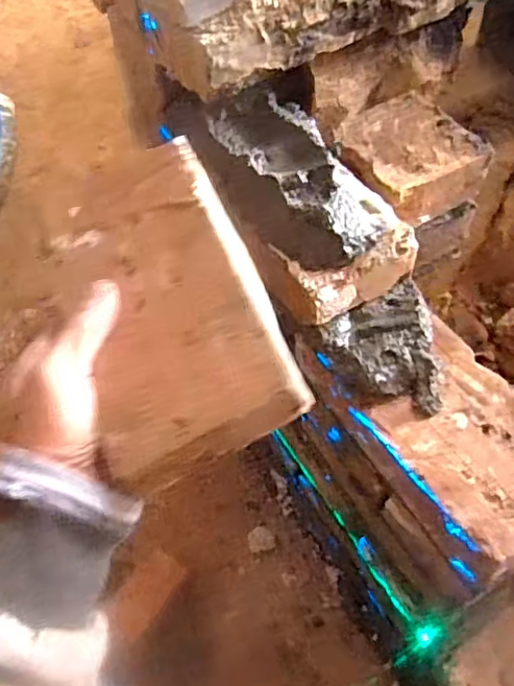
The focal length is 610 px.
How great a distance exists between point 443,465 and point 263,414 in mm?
186

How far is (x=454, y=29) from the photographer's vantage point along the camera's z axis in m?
0.604

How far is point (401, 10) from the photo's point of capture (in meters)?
0.513

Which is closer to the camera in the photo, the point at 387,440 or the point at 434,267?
the point at 387,440

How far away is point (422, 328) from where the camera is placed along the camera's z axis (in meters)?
0.474

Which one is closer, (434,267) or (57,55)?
(434,267)

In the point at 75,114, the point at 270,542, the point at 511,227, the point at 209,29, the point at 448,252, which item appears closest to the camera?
the point at 209,29

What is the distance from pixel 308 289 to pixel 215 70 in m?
0.182

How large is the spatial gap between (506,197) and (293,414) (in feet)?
2.211

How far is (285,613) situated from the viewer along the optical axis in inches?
27.81

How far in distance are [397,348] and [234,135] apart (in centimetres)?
24.0

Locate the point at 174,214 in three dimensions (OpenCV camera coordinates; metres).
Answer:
(-0.048, -0.074, 0.349)

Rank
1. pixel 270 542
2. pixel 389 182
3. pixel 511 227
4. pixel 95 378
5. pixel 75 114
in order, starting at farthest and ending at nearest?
pixel 75 114, pixel 511 227, pixel 270 542, pixel 389 182, pixel 95 378

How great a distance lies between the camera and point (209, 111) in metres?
0.535

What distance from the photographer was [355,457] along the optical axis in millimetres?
534

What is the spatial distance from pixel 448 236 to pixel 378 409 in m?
0.235

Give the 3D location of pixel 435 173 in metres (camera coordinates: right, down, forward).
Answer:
(0.153, -0.145, 0.517)

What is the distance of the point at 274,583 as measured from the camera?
0.738 meters

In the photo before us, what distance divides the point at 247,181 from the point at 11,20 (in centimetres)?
140.8

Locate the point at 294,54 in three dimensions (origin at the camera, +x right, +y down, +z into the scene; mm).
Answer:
(31, -235, 488)

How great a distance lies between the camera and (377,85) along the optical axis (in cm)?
60.0

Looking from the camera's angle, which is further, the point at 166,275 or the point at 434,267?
the point at 434,267

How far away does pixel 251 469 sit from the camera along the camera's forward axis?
81.1cm
